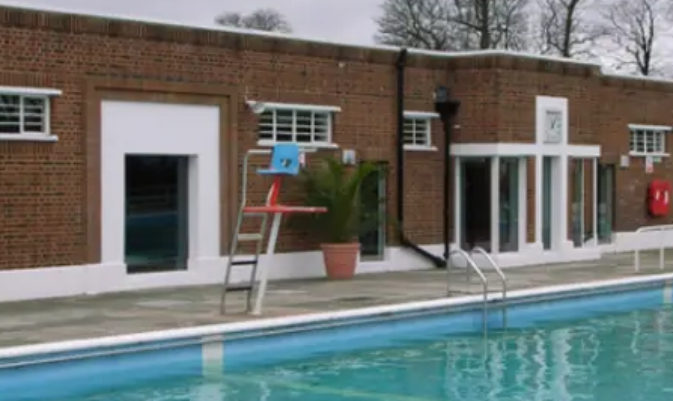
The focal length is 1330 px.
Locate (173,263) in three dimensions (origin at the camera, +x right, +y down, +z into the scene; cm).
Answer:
(-224, 86, 1862)

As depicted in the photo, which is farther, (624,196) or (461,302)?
(624,196)

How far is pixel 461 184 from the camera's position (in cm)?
2252

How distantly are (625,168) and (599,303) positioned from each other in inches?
335

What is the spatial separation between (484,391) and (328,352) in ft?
8.49

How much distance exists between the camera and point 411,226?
21662mm

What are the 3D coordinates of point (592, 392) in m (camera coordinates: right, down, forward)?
(2.26, 1.69, 11.78)

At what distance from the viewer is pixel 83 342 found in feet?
39.6

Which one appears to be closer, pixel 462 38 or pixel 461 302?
pixel 461 302

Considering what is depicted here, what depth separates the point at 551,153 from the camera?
22.9 m

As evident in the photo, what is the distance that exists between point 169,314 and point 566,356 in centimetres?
430

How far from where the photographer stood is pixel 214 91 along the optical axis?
18.5 meters

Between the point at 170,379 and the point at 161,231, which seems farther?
the point at 161,231

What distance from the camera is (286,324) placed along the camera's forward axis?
1387 centimetres

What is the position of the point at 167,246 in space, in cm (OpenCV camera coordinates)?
(-233, 63, 1864)

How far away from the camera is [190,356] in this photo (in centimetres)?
1283

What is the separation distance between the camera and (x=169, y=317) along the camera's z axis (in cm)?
1437

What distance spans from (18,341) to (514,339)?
5.67m

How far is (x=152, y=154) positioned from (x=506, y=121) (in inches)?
266

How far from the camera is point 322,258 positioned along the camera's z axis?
20091 mm

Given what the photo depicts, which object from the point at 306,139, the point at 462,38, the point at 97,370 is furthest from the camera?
the point at 462,38

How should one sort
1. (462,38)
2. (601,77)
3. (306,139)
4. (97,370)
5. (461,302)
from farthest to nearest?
(462,38)
(601,77)
(306,139)
(461,302)
(97,370)

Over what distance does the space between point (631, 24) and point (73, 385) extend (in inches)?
1689
